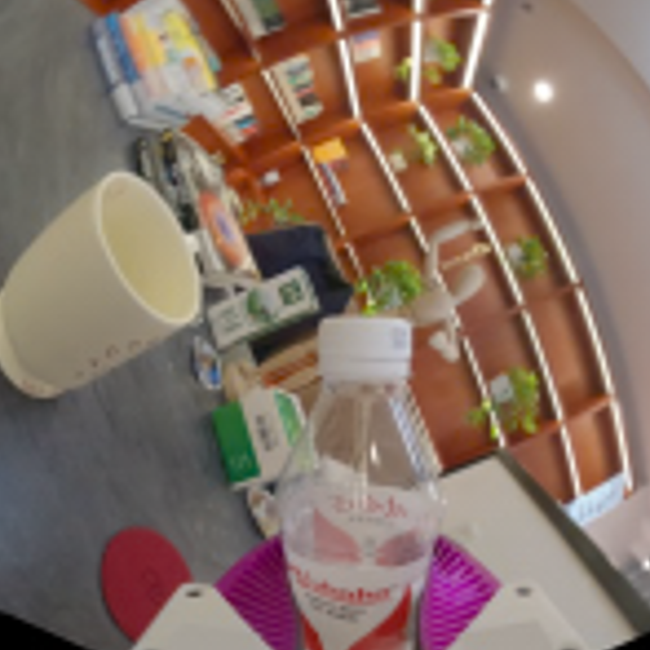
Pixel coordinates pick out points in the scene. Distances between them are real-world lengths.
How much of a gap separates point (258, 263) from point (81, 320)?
3.088 ft

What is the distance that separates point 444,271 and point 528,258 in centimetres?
54.3

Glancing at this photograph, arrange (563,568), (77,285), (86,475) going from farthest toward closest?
1. (563,568)
2. (86,475)
3. (77,285)

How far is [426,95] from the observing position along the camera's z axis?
88.76 inches

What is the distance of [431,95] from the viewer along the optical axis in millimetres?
2248

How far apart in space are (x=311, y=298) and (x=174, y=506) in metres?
0.276

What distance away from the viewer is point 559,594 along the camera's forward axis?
1.469 ft

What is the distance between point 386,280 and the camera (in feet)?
7.396

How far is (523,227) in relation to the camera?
227.6 cm

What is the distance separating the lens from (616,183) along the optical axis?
1508 mm

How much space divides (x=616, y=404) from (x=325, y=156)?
2.528 meters

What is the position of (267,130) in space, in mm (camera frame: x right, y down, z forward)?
(-409, -1354, 2413)

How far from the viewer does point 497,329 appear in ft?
7.404

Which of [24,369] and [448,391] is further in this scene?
[448,391]

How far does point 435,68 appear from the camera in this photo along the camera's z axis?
1938 millimetres

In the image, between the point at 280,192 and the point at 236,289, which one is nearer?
the point at 236,289

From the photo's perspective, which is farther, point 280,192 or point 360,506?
point 280,192

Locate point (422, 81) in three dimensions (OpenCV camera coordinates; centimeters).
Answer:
(58.6, -160.9, 208.6)

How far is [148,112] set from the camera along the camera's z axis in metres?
0.433

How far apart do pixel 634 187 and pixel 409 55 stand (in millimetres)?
1563

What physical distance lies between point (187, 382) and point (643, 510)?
10.019 ft

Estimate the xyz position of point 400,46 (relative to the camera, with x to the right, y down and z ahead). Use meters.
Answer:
(0.417, -1.761, 1.890)

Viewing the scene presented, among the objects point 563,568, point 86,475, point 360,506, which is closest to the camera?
point 360,506
